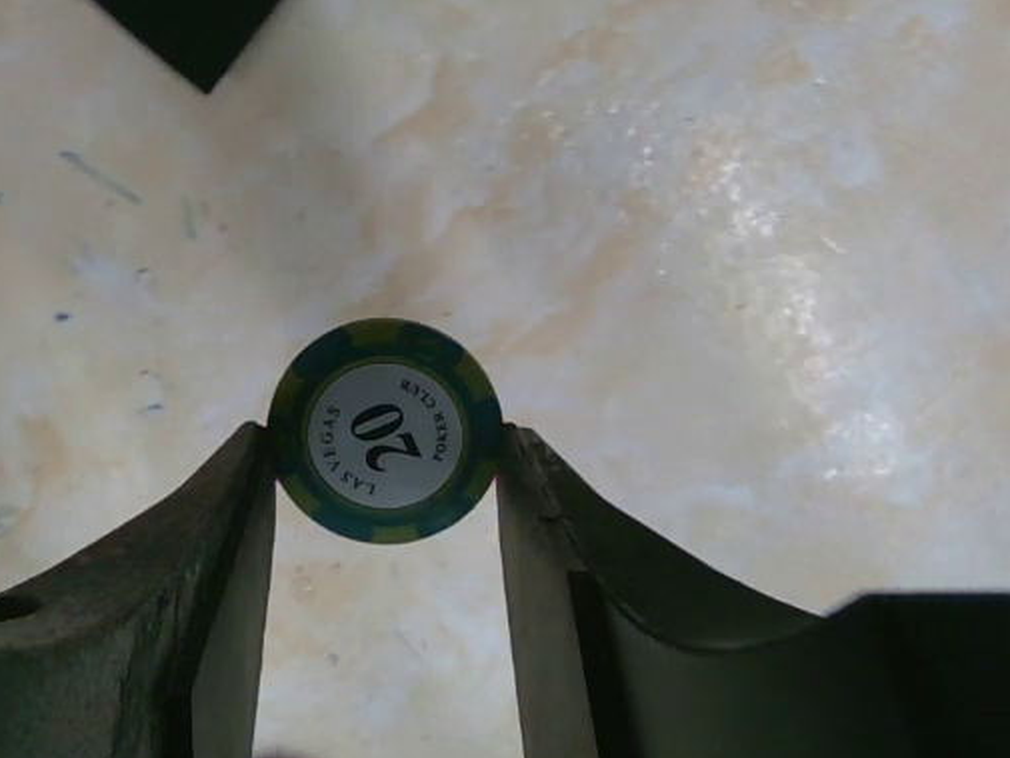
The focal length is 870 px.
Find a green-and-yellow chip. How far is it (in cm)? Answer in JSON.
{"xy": [387, 413], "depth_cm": 14.3}
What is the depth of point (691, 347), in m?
0.21
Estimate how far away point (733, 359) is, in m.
0.21
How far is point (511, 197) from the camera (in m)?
0.21
